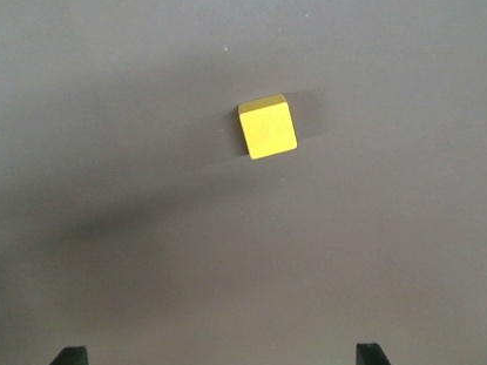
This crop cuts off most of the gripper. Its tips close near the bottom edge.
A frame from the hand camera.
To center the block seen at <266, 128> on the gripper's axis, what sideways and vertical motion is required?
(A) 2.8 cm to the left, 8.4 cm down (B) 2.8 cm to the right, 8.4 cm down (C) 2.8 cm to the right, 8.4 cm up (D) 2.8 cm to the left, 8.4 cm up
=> (C) 2.8 cm to the right, 8.4 cm up
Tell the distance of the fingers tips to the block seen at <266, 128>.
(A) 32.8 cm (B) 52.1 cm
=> (A) 32.8 cm
